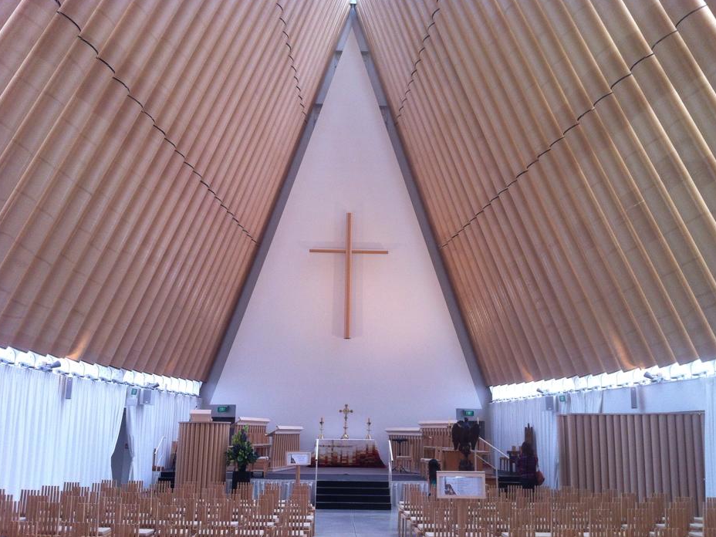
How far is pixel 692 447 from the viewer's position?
1092cm

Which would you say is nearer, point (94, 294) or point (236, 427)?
point (94, 294)

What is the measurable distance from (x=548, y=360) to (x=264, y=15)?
9127 millimetres

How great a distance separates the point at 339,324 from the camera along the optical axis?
20.9m

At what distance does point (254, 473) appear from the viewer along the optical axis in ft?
53.4

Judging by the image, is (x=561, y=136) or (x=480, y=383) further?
(x=480, y=383)

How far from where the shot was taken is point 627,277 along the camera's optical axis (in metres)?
11.3

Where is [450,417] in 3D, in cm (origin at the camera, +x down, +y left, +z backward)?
(417, -258, -2037)

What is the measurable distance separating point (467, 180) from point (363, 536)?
27.5ft

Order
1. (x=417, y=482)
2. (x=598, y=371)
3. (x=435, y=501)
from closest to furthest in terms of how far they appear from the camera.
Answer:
(x=435, y=501)
(x=598, y=371)
(x=417, y=482)

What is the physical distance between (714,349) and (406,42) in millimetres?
10539

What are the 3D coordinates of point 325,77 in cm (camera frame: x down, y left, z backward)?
(-576, 97, -2199)

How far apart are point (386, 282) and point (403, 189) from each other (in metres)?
2.81

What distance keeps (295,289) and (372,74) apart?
273 inches

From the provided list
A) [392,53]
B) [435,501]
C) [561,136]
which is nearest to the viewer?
[435,501]

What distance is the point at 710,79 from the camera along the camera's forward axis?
302 inches

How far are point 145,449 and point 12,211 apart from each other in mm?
8674

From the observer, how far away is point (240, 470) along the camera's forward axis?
13216mm

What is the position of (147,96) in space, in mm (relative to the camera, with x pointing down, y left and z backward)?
(-2644, 3223, -11190)

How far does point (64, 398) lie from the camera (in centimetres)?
1261

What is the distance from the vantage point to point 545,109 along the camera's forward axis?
11743 mm

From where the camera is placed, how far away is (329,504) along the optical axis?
15.0 m

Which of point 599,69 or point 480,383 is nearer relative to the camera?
point 599,69
